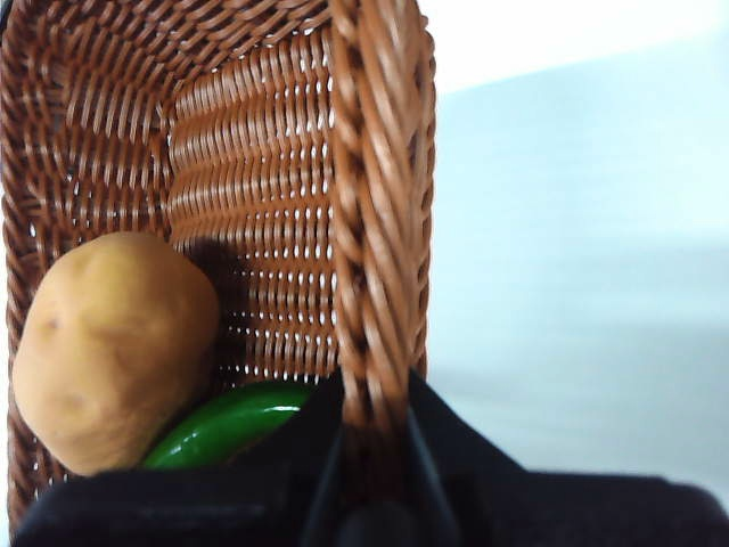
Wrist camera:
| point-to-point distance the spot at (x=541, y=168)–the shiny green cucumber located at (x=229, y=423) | 252 mm |
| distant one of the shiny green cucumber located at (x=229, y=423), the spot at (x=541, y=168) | the spot at (x=541, y=168) |
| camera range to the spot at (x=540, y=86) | 350 mm |
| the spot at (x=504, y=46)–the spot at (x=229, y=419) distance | 337 mm |
